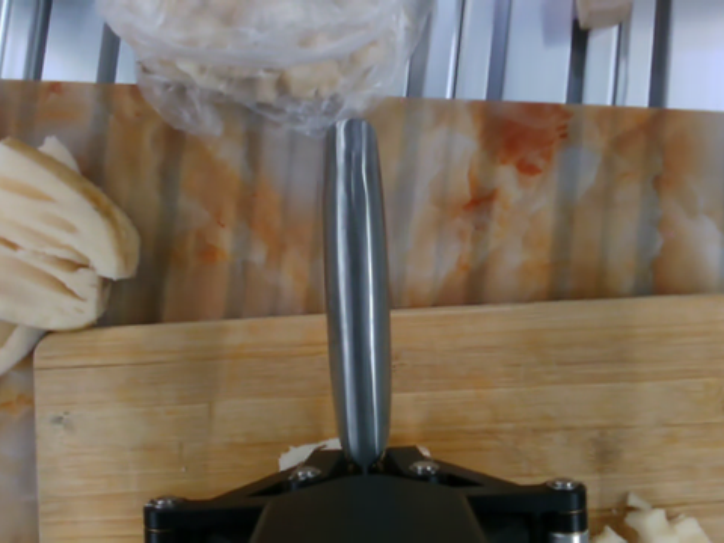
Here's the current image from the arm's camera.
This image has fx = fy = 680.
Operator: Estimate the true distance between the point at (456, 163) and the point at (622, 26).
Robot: roughly 10.9 cm
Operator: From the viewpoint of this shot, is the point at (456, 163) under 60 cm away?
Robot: yes
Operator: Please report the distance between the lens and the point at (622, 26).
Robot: roughly 34.6 cm
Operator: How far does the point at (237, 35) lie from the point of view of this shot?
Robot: roughly 30.3 cm
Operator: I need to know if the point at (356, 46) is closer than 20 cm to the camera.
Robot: no
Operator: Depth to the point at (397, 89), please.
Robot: roughly 35.2 cm
